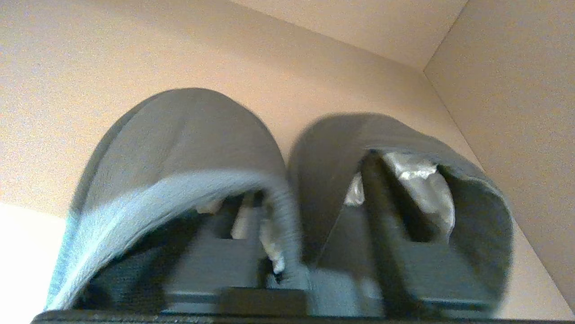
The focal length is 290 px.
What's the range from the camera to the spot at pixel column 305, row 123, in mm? Roughly 295 millimetres
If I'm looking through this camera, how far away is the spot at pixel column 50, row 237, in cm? Roughly 14.2 centimetres
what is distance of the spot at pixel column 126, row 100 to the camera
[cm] Roughly 23.8 centimetres
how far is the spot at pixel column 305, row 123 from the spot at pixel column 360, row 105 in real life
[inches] Roughly 4.1 inches
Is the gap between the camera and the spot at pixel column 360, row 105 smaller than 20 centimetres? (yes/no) No
